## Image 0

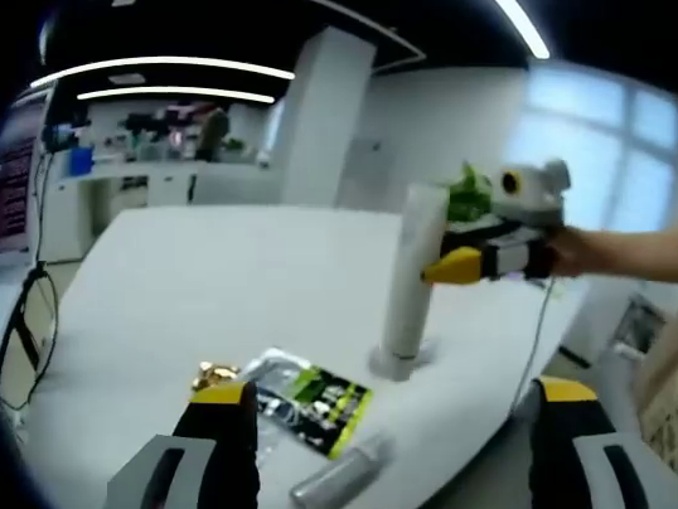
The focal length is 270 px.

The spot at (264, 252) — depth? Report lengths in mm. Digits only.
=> 694
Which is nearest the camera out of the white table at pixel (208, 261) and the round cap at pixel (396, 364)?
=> round cap
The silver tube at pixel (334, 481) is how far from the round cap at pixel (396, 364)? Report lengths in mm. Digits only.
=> 129
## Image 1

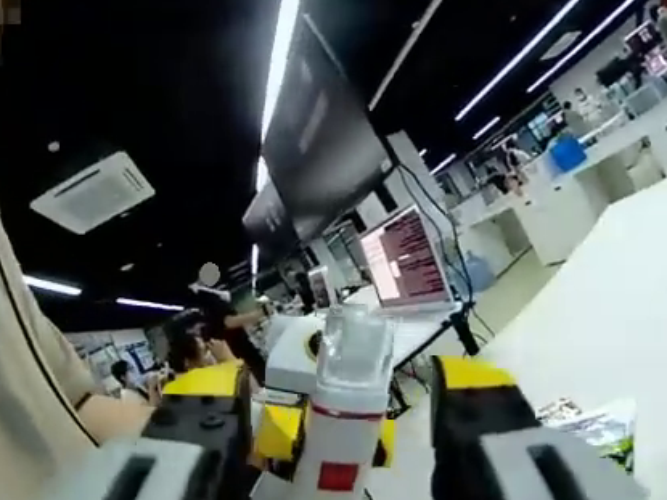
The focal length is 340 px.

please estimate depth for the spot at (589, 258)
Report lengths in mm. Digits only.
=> 706
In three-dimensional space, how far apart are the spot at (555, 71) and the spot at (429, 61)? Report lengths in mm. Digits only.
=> 2424
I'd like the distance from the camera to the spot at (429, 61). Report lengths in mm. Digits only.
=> 3538
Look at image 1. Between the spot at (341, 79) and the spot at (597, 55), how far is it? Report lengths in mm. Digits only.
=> 5292
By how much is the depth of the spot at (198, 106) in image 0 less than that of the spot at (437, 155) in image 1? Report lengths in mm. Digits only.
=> 1348
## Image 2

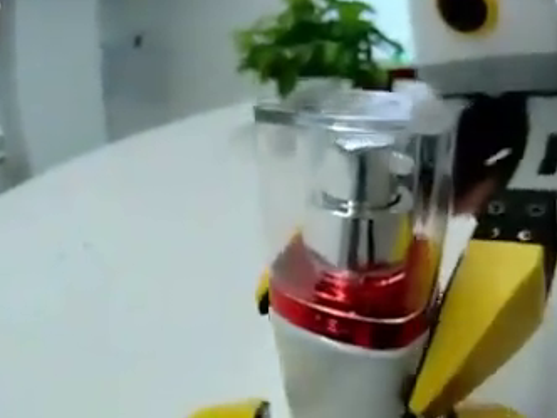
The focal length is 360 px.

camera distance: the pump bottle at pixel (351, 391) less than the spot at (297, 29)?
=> Yes.
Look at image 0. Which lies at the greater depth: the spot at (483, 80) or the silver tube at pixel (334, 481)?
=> spot at (483, 80)
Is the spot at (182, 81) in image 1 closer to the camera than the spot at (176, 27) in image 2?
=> Yes.
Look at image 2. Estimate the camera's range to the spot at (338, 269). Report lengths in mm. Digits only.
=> 72
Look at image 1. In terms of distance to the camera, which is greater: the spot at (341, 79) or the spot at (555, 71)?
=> spot at (555, 71)
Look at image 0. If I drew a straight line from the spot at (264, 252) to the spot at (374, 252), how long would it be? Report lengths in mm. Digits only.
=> 355
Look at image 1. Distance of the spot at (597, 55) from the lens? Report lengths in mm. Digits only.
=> 3182
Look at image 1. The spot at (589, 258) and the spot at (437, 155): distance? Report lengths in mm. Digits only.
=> 4997
